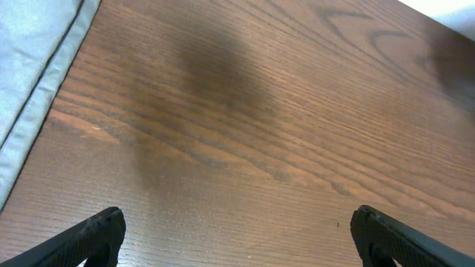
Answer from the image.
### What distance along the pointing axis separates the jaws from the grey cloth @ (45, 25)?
16.2 centimeters.

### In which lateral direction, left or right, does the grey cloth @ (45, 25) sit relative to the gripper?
Left.

